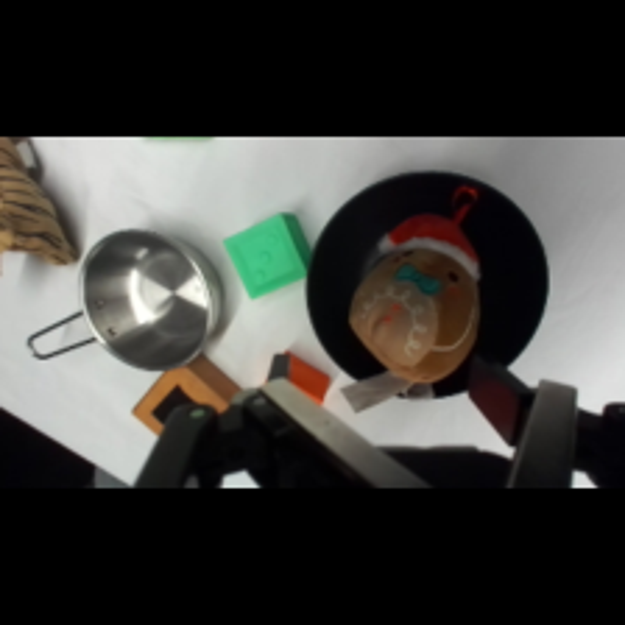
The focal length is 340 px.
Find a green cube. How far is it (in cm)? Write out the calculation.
Location: (269, 255)
Edges: (256, 224), (286, 283)
Apparent span = √((286 − 256)² + (283 − 224)²) = 66 px
Physical span ≈ 5.4 cm
Distance = focal length × physical span / apparent span = 340 × 5.4 / 66 = 27.8 cm
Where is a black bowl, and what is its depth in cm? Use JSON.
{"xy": [523, 272], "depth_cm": 25.7}
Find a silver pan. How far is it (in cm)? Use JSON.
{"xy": [149, 299], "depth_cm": 35.9}
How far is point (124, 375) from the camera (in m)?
0.392
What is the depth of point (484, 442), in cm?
34.5
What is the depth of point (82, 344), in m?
0.341
